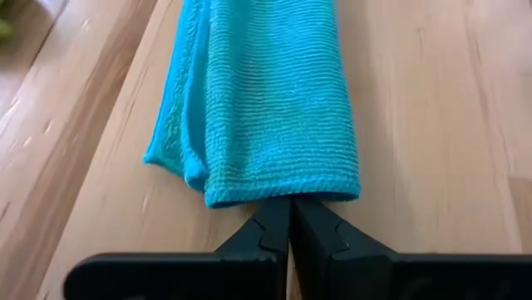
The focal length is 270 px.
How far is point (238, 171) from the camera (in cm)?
8.9
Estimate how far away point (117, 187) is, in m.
0.098
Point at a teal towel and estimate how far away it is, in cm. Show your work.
Pixel: (253, 137)
Opposite edges: (162, 103), (349, 103)
Apparent span = 349 - 162 = 187 px
Physical span ≈ 7.1 cm
Depth = focal length · physical span / apparent span = 270 · 7.1 / 187 = 10.3 cm
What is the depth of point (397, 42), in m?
0.131
